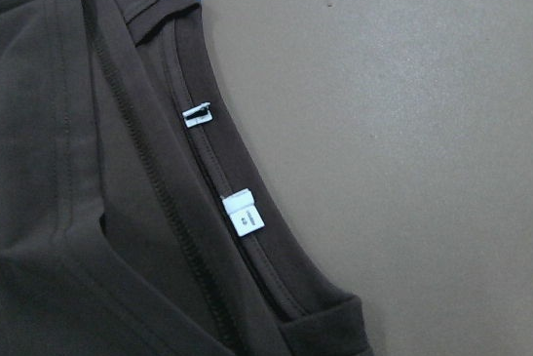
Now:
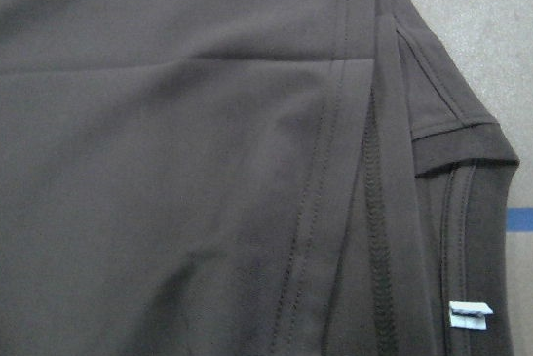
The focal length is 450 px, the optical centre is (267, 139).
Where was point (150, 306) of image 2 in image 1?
out of view
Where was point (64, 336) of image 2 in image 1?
out of view
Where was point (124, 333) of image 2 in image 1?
out of view
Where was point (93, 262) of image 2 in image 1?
out of view
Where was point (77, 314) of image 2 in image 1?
out of view
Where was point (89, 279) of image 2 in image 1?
out of view
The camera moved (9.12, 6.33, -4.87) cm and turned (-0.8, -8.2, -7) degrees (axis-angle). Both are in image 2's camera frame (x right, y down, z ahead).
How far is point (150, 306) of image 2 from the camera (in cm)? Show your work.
In image 1: out of view, so can't triangulate
Depth by eye ≈ 19.6 cm
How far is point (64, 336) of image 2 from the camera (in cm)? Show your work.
In image 1: out of view, so can't triangulate
Depth by eye ≈ 19.8 cm
